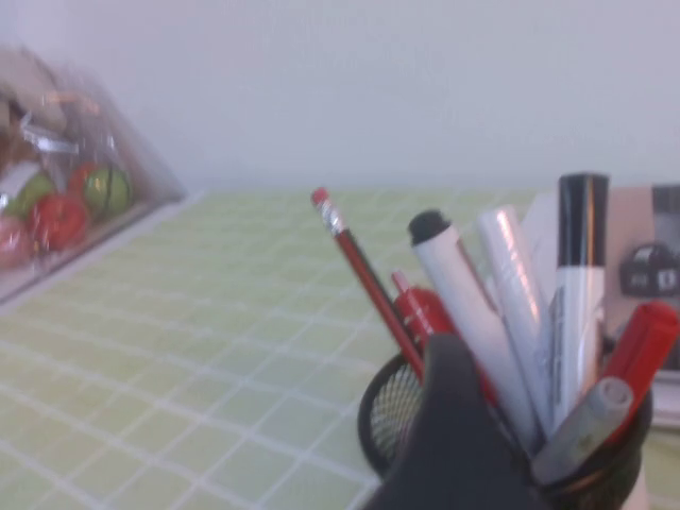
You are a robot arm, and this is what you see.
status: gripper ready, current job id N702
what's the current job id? the current job id is N702.
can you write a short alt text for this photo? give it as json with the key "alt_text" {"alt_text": "a cup of writing tools on a table, with a plastic bag in the background"}
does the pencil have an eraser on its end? yes, there's an eraser on the end of the pencil.
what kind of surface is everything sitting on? a light green surface with white grid lines
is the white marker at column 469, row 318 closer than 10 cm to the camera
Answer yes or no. No
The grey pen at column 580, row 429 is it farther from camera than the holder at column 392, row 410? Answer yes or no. No
